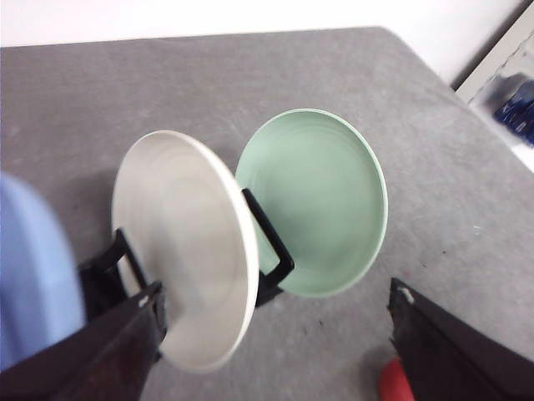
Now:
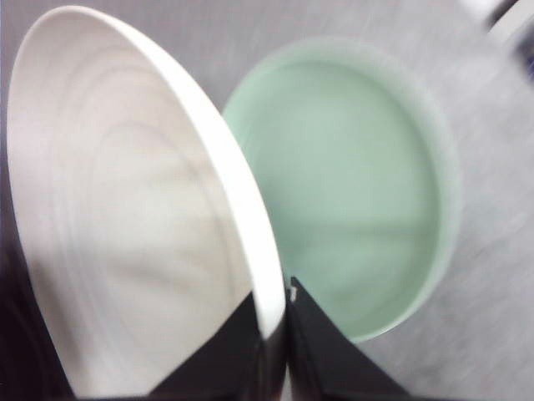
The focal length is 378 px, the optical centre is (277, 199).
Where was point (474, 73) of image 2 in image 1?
[435, 120]
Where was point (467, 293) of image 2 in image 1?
[430, 281]
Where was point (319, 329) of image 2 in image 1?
on the gripper
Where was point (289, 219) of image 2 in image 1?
[291, 218]
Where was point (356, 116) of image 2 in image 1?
[329, 146]
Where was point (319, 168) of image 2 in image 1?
[308, 181]
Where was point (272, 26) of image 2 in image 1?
[275, 91]
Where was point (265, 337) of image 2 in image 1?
on the gripper
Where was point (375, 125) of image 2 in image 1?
[341, 151]
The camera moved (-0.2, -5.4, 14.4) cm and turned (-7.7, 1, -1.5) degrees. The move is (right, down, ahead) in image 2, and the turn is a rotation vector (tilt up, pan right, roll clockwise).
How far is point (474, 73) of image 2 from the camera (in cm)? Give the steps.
Match in image 1: (435, 120)
Lens distortion: small
With the camera's turn undone = (435, 120) rotated by (7.7, -1, 1.5) degrees = (436, 70)
Shift in x = 436 − 474 = -38 px
Pixels from centre = 436 − 277 = 159 px
Depth = (focal length × move right − pixels from centre × move ahead) / shift = (378 × (-0.2) − 159 × 14.4) / (-38) = (-75.6 − 2289.6) / (-38) = -2365.2 / (-38) = 62.2 cm
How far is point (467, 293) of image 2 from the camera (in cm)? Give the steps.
Match in image 1: (430, 281)
Lens distortion: small
With the camera's turn undone = (430, 281) rotated by (7.7, -1, 1.5) degrees = (418, 232)
Shift in y = 232 − 293 = -61 px
Pixels from centre = 232 − 199 = 33 px
Depth = (focal length × move down − pixels from centre × move ahead) / shift = (378 × (-5.4) − 33 × 14.4) / (-61) = (-2041.2 − 475.2) / (-61) = -2516.4 / (-61) = 41.3 cm
